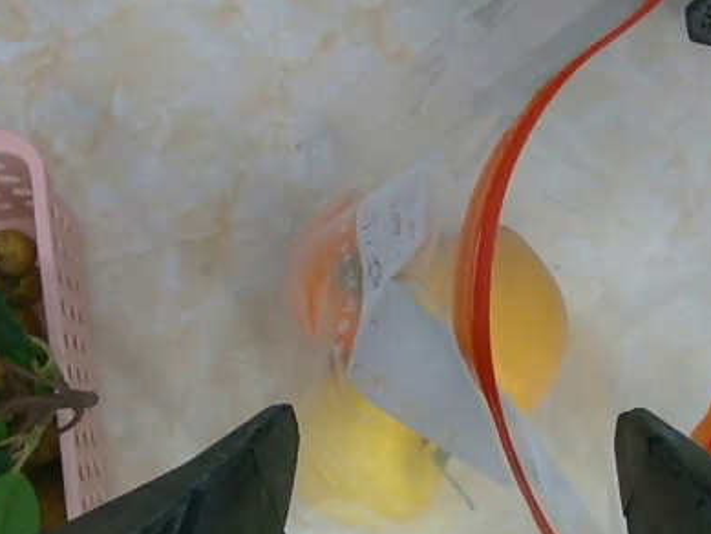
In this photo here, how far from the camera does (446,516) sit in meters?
0.377

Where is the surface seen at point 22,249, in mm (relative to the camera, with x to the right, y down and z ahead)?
(-146, -7, 340)

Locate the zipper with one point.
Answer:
(488, 262)

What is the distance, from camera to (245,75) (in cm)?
43.0

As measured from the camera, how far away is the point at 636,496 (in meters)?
0.123

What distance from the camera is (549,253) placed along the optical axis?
0.421 m

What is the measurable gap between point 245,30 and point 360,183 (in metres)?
0.110

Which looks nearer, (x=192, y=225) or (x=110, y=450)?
(x=110, y=450)

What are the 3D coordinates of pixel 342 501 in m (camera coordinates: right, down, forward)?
(-0.007, 0.119, 0.356)

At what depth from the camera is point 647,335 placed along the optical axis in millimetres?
414

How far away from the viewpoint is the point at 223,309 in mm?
401

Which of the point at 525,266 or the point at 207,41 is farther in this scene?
the point at 207,41

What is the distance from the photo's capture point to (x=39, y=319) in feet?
1.178

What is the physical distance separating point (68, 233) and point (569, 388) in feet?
0.921

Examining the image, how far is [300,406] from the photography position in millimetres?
385

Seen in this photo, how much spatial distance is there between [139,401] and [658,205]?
1.066 feet

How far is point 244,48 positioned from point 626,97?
23.5cm

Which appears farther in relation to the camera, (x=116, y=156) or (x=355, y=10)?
(x=355, y=10)
